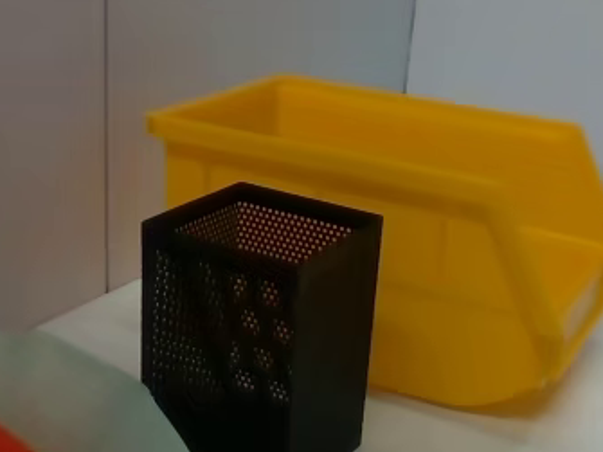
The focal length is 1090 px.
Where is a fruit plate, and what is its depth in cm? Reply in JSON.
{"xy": [126, 434], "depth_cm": 39.8}
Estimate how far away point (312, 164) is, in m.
0.499
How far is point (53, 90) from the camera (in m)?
0.549
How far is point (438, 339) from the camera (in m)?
0.512
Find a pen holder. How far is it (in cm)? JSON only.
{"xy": [260, 343], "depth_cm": 41.0}
